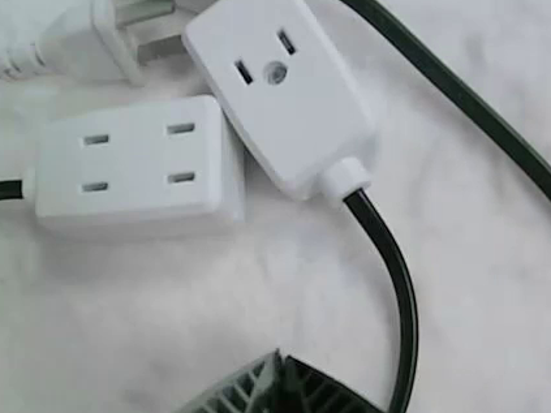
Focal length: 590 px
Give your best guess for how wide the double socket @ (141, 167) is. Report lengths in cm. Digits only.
3.0
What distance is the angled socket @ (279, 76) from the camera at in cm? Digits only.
13.7
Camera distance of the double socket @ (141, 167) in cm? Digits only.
13.7
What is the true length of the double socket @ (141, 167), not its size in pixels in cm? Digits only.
5.0
